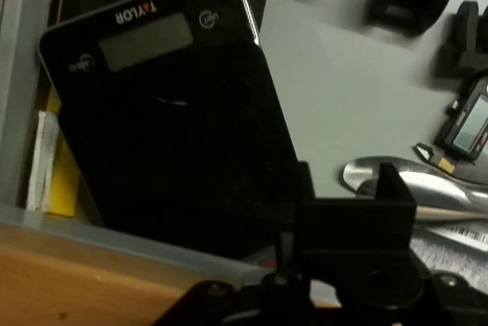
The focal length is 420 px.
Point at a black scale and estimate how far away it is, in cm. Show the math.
Location: (168, 136)
Edges: (76, 163), (278, 99)
Apparent size = √((278 - 76)² + (163 - 99)²) = 212 px
True size ≈ 15.3 cm
Distance = focal length × true size / apparent size = 420 × 15.3 / 212 = 30.3 cm
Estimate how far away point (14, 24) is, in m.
0.282
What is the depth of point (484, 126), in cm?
30.9
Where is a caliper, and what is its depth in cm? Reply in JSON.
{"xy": [476, 122], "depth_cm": 30.9}
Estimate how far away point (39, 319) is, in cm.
19.8
